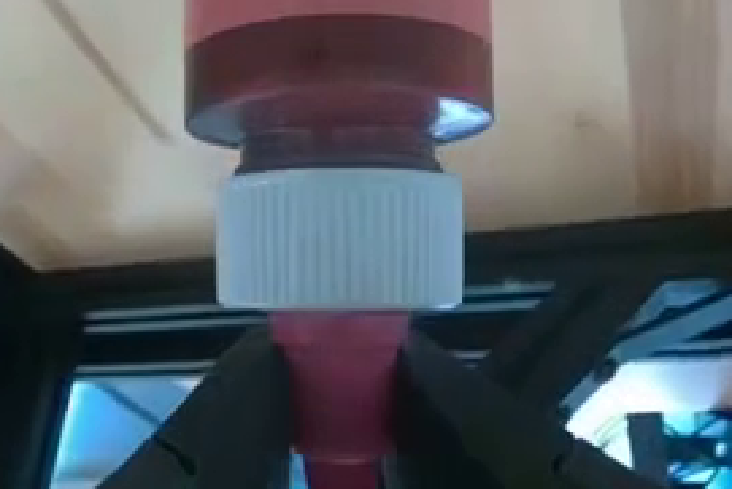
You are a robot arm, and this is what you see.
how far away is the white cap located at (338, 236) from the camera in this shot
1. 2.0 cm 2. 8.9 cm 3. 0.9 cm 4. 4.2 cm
2.
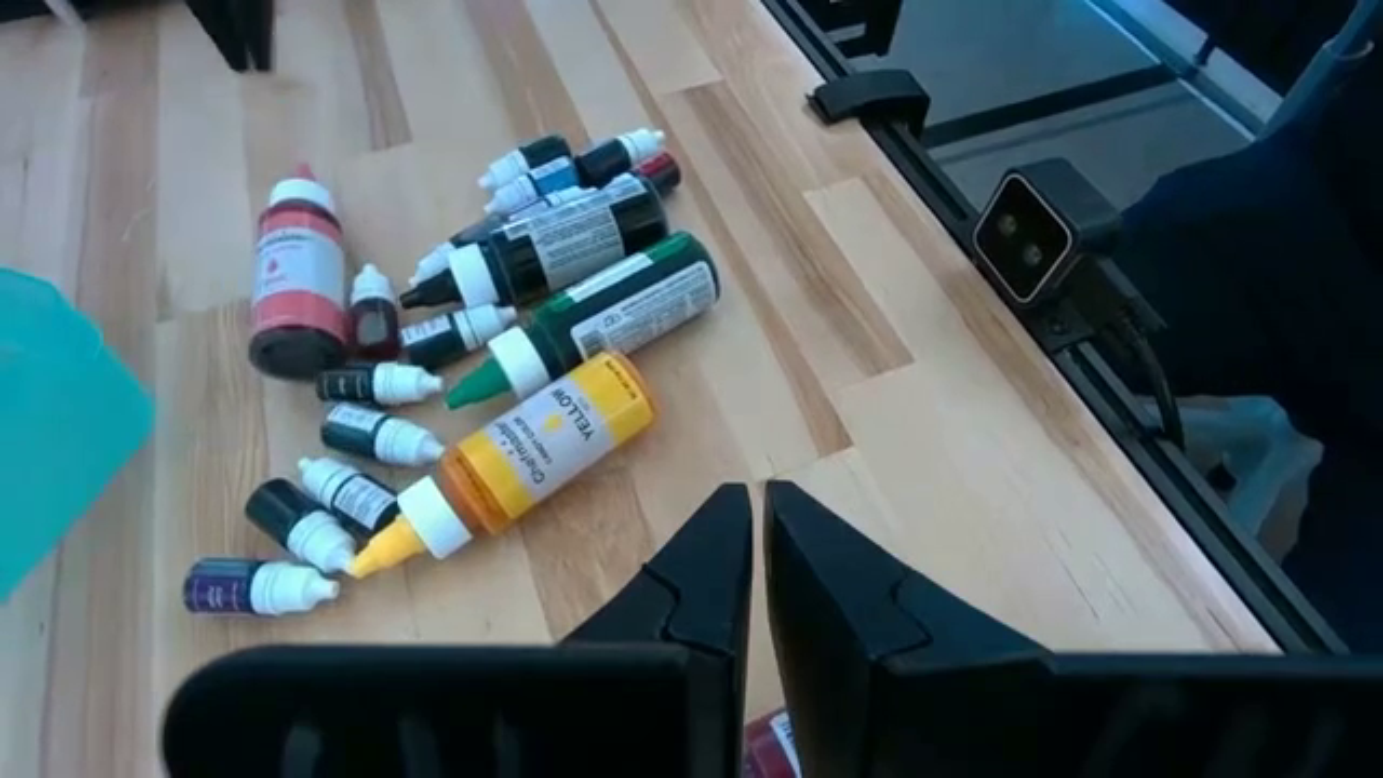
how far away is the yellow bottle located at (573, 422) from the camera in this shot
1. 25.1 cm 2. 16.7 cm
1.
